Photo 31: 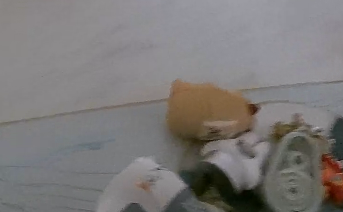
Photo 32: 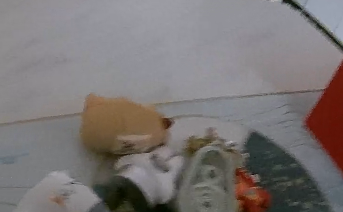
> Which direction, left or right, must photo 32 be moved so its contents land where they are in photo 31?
right
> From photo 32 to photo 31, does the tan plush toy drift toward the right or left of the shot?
right
